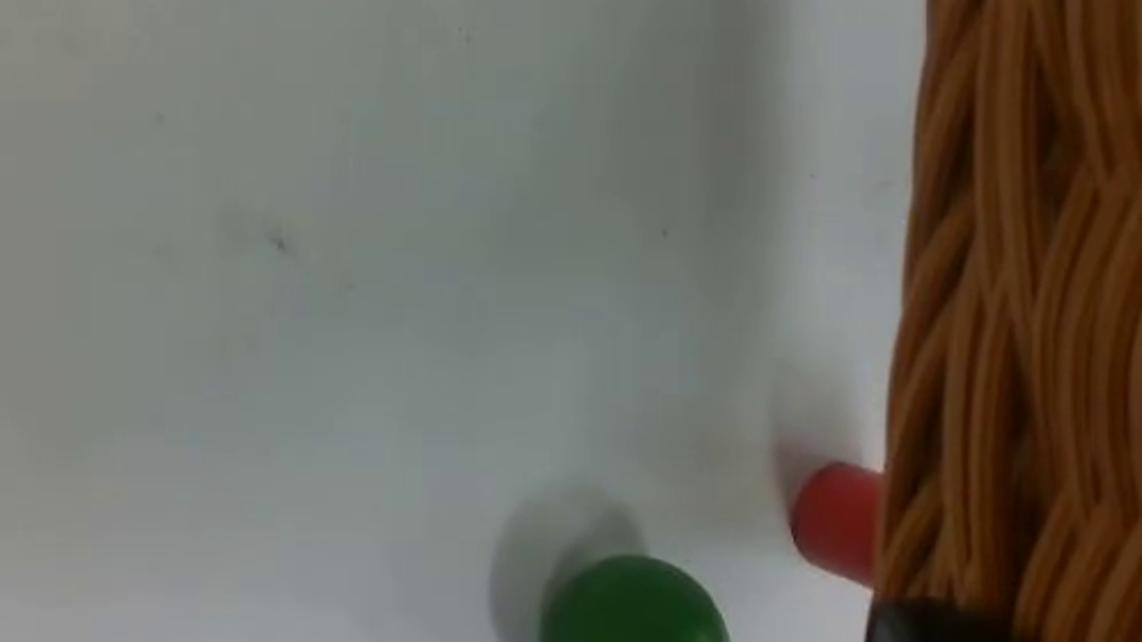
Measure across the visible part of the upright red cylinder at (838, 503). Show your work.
Real size ≈ 2.8 cm
Edge pixels: (827, 569), (846, 463)
Size in pixels = √((846 - 827)² + (569 - 463)²) = 108 px
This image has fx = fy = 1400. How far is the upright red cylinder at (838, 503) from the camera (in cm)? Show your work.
Depth = focal length · real size / size in pixels = 1400 · 2.8 / 108 = 36.3 cm
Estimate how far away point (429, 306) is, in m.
0.314
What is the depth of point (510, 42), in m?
0.317
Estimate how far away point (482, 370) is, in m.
0.321
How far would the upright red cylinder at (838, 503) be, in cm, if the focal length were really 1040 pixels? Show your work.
Depth = focal length · real size / size in pixels = 1040 · 2.8 / 108 = 27.0 cm
